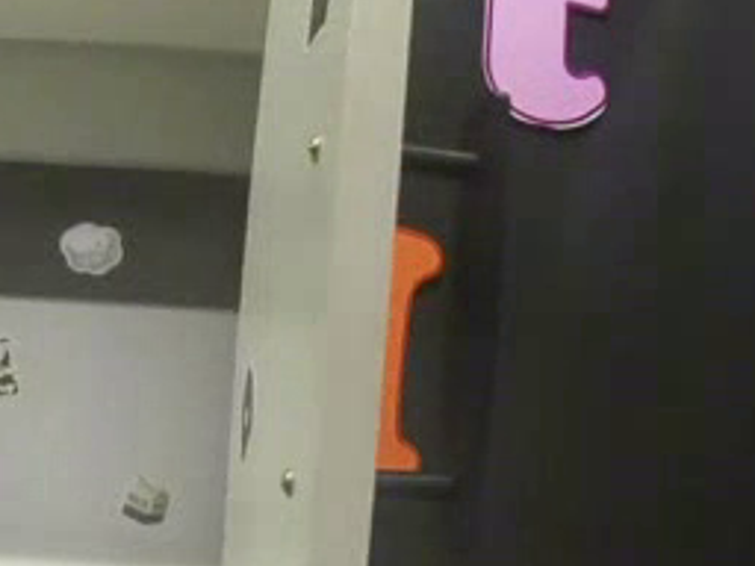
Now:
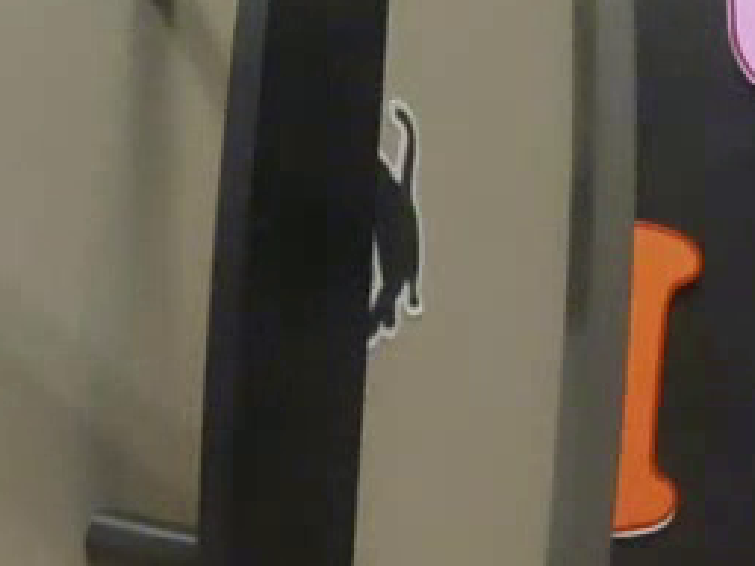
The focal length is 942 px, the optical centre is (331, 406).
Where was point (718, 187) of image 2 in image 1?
[463, 196]
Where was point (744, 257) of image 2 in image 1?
[480, 257]
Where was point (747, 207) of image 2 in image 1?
[488, 213]
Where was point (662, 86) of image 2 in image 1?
[422, 107]
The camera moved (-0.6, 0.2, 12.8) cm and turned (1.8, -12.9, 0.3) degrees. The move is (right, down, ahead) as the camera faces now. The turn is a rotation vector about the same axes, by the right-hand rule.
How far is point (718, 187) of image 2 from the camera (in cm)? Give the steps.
Same point in image 1: (463, 196)
Lens distortion: too large to triangulate
Estimated depth ≈ 79.1 cm
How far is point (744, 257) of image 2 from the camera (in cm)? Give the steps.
Same point in image 1: (480, 257)
Lens distortion: too large to triangulate
Estimated depth ≈ 79.1 cm
